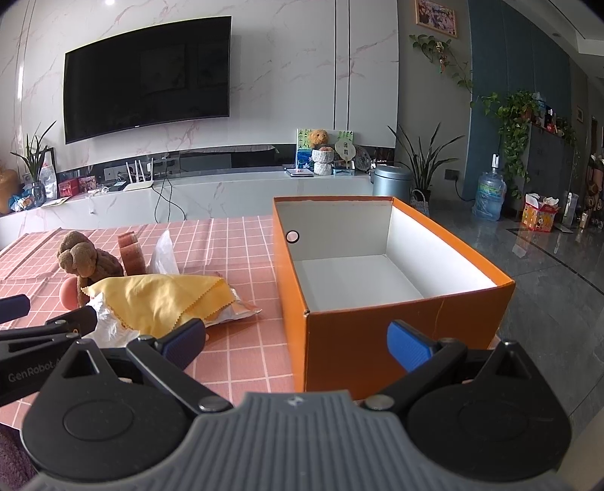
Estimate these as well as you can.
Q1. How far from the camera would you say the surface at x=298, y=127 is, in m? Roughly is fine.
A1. 1.7

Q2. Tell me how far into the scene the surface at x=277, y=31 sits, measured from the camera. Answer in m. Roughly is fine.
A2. 1.4

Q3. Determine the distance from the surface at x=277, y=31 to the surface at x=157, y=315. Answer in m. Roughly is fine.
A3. 1.8

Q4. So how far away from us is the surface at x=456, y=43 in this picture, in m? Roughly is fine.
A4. 1.5

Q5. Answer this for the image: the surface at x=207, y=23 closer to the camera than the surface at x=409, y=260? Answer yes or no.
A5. no

